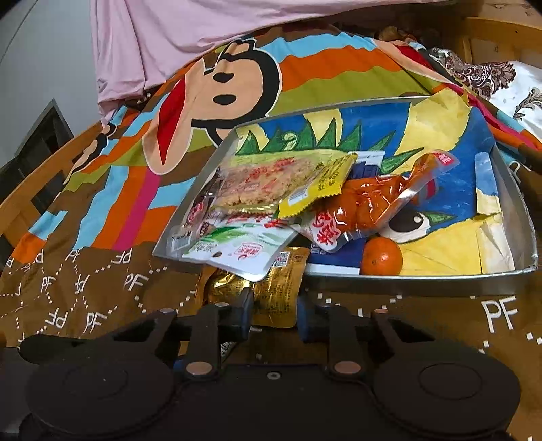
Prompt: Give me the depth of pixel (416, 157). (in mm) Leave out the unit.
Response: 239

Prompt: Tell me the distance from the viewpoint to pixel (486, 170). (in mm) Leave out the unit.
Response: 168

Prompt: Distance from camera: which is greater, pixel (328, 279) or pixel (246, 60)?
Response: pixel (246, 60)

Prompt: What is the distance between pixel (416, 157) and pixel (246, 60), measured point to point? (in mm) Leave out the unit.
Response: 427

